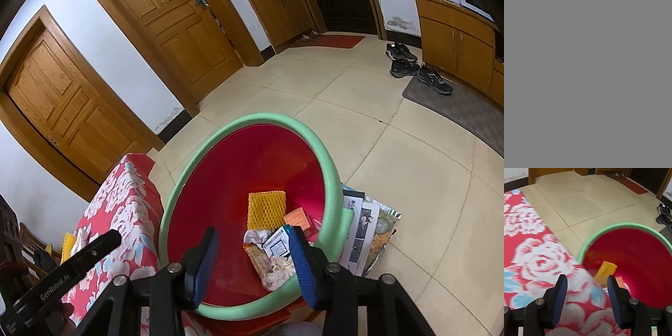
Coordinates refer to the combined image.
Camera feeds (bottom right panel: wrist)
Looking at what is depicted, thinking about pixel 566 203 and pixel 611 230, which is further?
pixel 566 203

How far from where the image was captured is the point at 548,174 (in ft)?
5.32

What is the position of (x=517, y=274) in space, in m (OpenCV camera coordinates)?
(-0.099, 0.032, 0.151)

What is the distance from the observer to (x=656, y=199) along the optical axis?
182.7cm

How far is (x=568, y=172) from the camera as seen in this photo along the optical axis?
1.76 meters

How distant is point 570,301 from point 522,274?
7.6 centimetres

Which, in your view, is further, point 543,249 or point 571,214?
point 571,214

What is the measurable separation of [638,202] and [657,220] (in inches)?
16.23

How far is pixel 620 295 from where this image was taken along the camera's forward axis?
0.09 metres

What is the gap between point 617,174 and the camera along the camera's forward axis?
76.75 inches

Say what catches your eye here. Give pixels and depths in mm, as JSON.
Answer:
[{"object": "red floral cloth", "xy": [509, 258], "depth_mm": 163}]

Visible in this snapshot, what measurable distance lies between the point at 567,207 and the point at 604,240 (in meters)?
0.99

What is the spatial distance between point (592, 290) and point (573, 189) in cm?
150.5

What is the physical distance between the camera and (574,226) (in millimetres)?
1026

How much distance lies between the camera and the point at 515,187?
1.24 metres

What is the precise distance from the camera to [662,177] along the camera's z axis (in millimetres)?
1648

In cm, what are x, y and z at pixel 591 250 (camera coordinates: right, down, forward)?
(0.9, -0.3, 28.2)

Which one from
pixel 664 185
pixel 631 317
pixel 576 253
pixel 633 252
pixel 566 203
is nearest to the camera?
pixel 631 317
